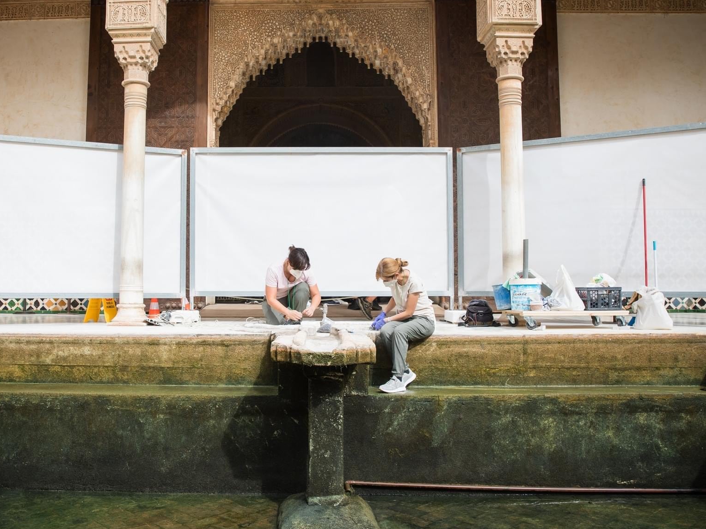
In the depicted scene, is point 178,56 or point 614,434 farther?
point 178,56

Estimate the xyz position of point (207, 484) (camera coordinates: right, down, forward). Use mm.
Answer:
(-815, 1229, 3747)

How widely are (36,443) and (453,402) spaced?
2352mm

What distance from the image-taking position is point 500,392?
3.87m

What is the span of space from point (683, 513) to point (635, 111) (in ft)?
22.0

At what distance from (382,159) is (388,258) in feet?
6.04

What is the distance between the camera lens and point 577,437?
3.79m

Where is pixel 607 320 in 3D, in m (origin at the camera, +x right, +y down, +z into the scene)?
(2.12, 0.46, 5.72)

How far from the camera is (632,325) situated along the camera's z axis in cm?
502

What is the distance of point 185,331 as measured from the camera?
13.9 ft

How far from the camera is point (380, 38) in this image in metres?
8.55

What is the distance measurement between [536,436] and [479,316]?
63.4 inches

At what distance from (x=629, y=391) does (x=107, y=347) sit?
3.08 metres

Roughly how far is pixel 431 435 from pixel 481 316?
1.73 metres

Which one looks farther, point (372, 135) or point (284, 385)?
point (372, 135)

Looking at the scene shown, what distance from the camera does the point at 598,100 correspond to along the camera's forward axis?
353 inches

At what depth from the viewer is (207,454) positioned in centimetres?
374

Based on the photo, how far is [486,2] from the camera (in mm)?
5837

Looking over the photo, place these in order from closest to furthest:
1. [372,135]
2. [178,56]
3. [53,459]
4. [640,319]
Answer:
1. [53,459]
2. [640,319]
3. [178,56]
4. [372,135]

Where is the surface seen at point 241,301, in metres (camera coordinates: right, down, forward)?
(-1.85, 0.61, 11.02)

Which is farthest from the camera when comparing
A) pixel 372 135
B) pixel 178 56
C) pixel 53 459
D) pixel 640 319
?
pixel 372 135

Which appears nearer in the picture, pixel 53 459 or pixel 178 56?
pixel 53 459

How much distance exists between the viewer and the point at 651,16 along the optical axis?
9.03 meters
